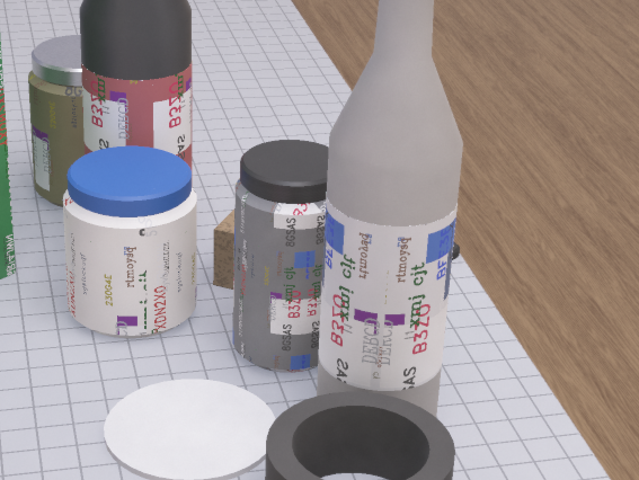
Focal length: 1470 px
- depth reading for point x=209, y=142 (mm): 1265
- camera-nearest of point x=11, y=78 and the jar at x=280, y=254: jar at x=280, y=254
- Distance (the coaster at x=188, y=432, point x=569, y=242) (mm): 1831
- estimated depth of point x=92, y=287 (mm): 963
- point-to-point distance the jar at x=280, y=254–point x=92, y=287 (mm): 138
